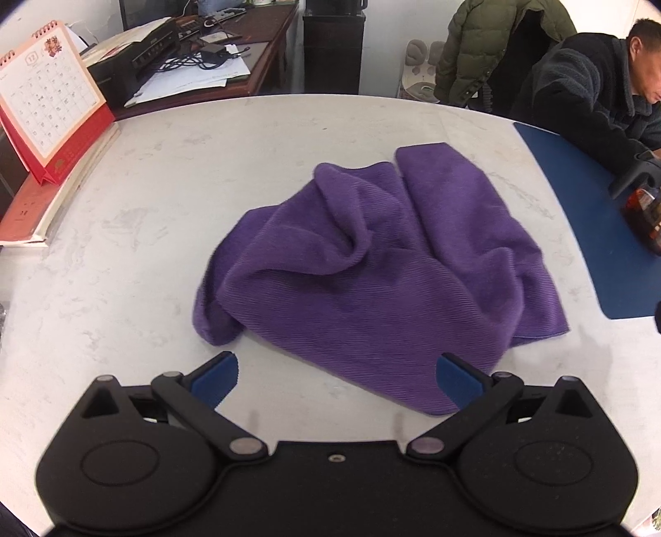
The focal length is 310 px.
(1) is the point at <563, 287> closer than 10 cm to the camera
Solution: No
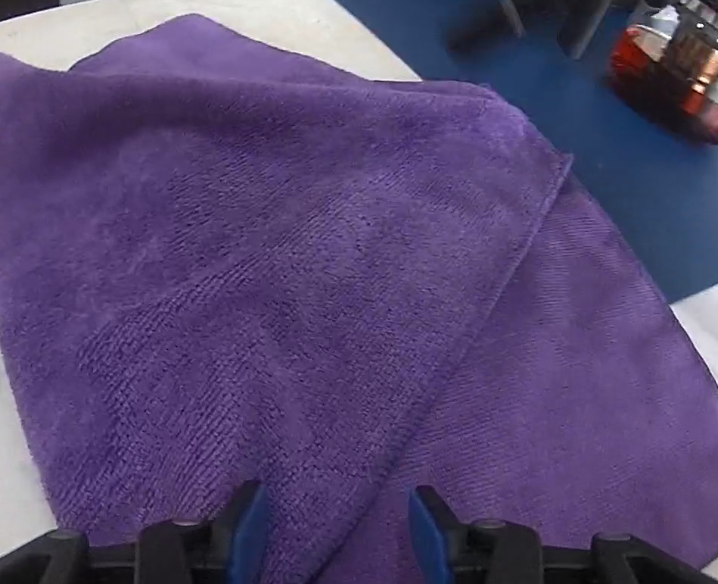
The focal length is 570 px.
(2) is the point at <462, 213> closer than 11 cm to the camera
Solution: No
